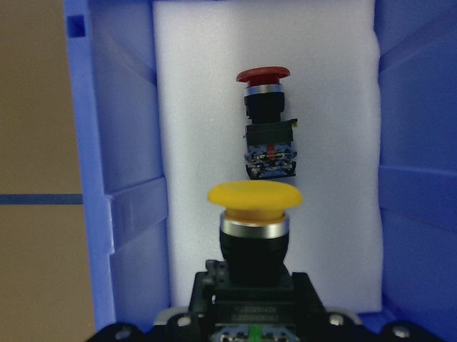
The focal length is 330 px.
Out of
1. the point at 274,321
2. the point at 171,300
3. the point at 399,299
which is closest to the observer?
the point at 274,321

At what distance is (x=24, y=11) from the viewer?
10.78 inches

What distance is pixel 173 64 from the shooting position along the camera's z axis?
257 mm

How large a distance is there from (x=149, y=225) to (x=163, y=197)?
3.2 centimetres

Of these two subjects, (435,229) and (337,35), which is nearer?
(435,229)

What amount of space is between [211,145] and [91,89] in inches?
4.35

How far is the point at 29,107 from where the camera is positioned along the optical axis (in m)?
0.281

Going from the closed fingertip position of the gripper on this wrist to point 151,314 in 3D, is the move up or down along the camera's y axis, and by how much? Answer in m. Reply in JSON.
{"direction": "down", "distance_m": 0.043}

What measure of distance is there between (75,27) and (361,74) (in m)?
0.198

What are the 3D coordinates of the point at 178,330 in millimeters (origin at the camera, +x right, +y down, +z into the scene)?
(-17, 52, 107)

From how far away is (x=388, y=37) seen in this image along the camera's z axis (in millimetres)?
233

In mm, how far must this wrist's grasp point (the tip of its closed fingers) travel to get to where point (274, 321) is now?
34

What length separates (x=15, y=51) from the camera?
0.277m

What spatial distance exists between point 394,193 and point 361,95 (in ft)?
0.257

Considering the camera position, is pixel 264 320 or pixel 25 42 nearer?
pixel 264 320

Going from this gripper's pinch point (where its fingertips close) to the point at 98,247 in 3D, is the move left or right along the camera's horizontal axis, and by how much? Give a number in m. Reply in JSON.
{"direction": "left", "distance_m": 0.083}

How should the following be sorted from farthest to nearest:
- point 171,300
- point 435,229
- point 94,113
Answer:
point 171,300 > point 435,229 > point 94,113

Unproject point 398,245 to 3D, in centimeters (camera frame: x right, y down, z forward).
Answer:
(12.1, 5.5, 24.1)

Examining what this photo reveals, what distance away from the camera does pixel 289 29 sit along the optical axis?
0.822ft

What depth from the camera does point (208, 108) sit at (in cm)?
25.9

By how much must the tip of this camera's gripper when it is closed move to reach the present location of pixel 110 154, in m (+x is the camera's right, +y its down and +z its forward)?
(-0.079, -0.067, 0.023)

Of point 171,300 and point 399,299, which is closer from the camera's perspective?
point 399,299

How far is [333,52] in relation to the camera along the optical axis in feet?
0.825

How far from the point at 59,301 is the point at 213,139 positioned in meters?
0.203

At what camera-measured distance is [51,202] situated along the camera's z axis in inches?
11.38

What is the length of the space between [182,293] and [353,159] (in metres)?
0.177

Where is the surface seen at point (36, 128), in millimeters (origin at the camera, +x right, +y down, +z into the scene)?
(-167, -36, 283)
